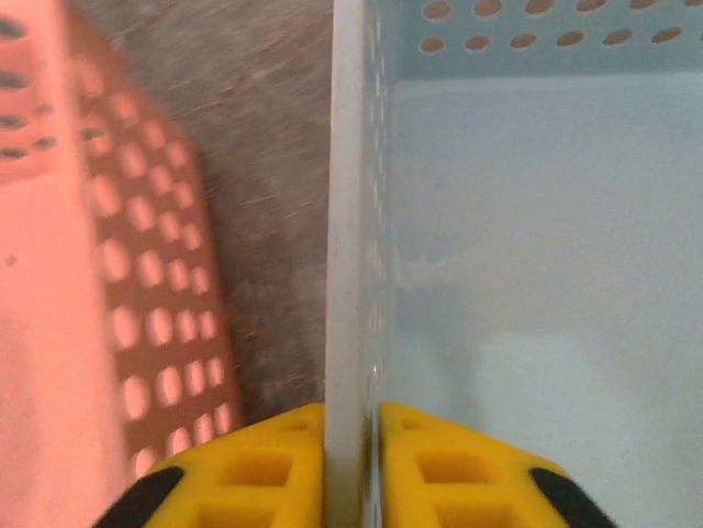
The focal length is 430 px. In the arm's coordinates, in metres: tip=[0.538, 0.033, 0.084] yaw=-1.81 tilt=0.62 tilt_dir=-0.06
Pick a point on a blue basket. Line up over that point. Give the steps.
Blue basket: at (516, 275)
Spot straight below the gripper: (357, 422)
Error right in the picture ≈ 0.049 m
Error up in the picture ≈ 0.039 m
Picture right, in the arm's axes = (cos(yaw), sin(yaw)) = (cos(-1.81), sin(-1.81)) = (-0.237, -0.972)
Picture up, in the arm's axes = (-sin(yaw), cos(yaw)) = (0.972, -0.237)
Move = error right * picture right + error up * picture up = 0.049 * (-0.237, -0.972) + 0.039 * (0.972, -0.237) = (0.026, -0.057) m
Target = tip + move = (0.538, 0.033) + (0.026, -0.057) = (0.564, -0.024) m
Distance to move = sqrt(0.026^2 + (-0.057)^2) = 0.063 m
Already lined up (within 0.02 m)? 0.063 >= 0.02, so no
